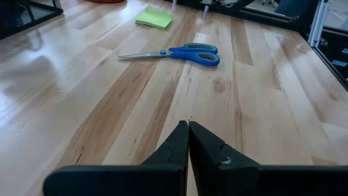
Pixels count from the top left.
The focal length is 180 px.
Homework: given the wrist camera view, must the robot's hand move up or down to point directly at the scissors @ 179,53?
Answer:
Up
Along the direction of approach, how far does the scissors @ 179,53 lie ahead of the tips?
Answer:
About 241 mm
